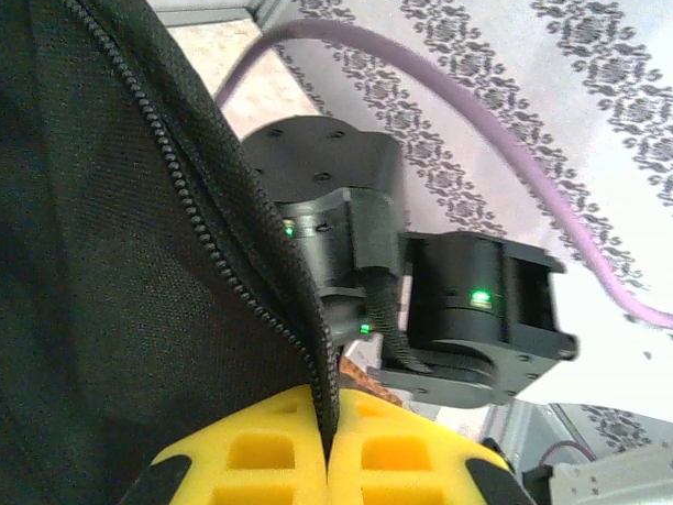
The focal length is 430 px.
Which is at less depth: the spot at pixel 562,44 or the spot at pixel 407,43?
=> The spot at pixel 562,44
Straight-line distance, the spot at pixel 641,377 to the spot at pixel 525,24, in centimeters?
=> 51.7cm
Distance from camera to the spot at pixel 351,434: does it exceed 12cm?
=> No
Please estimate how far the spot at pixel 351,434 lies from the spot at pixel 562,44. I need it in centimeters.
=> 63.3cm
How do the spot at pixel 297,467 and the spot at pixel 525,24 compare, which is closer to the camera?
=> The spot at pixel 297,467
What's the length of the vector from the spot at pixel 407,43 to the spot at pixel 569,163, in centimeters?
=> 29.2cm
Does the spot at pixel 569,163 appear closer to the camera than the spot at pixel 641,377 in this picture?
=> No
